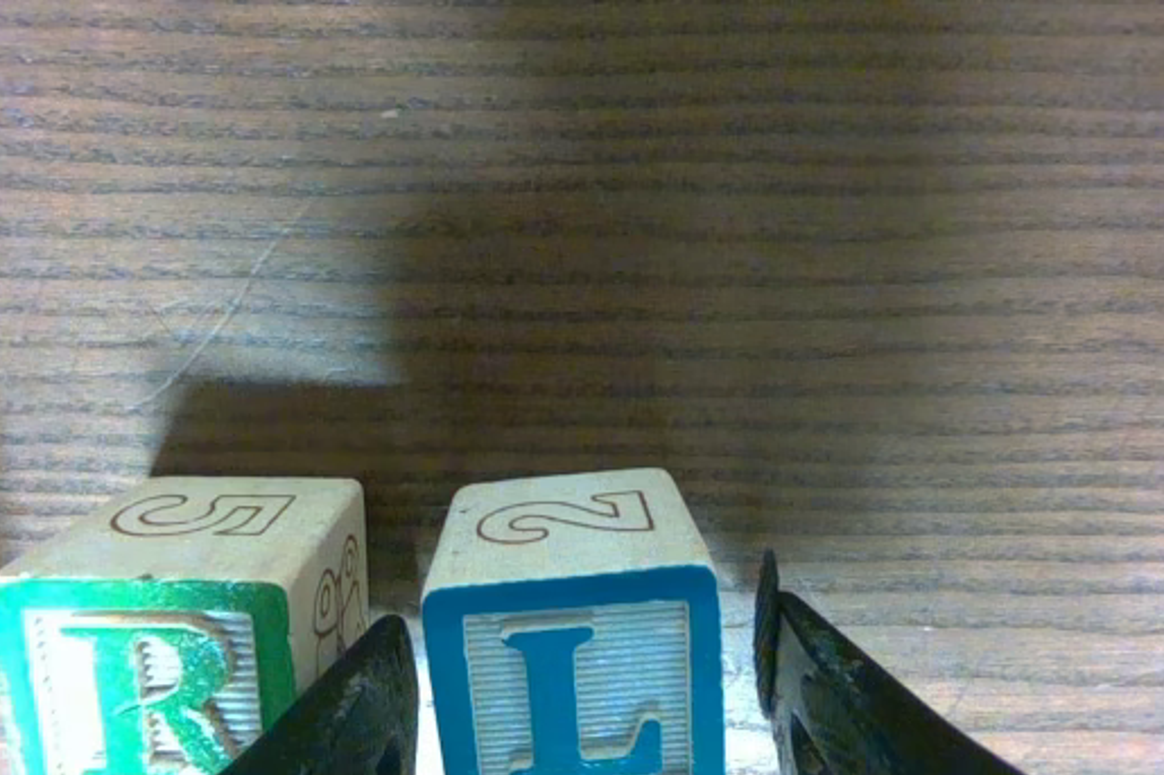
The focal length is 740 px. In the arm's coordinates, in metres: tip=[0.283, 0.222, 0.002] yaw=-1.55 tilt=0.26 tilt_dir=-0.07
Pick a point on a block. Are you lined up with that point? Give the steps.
Block: pixel (568, 599)
Spot straight below the gripper: (568, 672)
Offset right in the image ~ -0.001 m
Offset up in the image ~ 0.018 m
Image right, in the arm's axes = (cos(yaw), sin(yaw)) = (cos(-1.55), sin(-1.55)) = (0.021, -1.000)
Image up, in the arm's axes = (-sin(yaw), cos(yaw)) = (1.000, 0.021)
Move = offset right * image right + offset up * image up = -0.001 * (0.021, -1.000) + 0.018 * (1.000, 0.021) = (0.018, 0.001) m
Goal = tip + move = (0.283, 0.222) + (0.018, 0.001) = (0.301, 0.223) m
Distance to move = sqrt(0.018**2 + 0.001**2) = 0.018 m
Lined up (within 0.02 m)? 0.018 < 0.02, so yes
